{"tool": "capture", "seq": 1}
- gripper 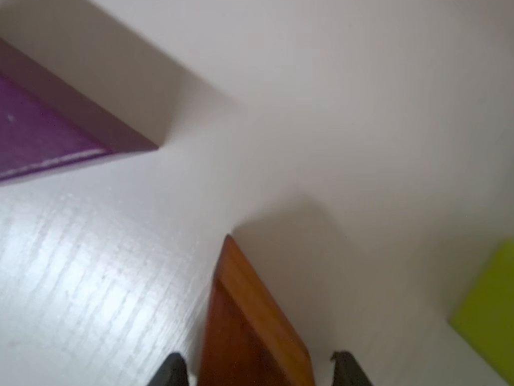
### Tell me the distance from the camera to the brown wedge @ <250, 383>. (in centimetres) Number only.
7.6

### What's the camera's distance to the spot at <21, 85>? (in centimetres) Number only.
7.2

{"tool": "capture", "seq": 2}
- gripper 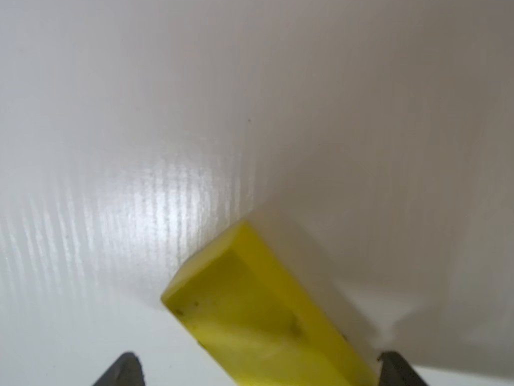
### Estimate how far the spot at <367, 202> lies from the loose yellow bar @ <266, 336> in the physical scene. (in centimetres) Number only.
4.4

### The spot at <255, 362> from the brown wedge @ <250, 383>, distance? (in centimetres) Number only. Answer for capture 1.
0.4

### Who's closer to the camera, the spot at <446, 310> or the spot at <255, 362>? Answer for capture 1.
spot at <255, 362>

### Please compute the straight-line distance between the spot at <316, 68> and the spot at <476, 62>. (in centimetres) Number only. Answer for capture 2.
3.6

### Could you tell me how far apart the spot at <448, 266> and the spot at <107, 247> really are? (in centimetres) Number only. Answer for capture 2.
10.4

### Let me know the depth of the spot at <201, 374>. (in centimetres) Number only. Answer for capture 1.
7.5

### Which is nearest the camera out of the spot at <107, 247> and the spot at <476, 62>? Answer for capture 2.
spot at <476, 62>

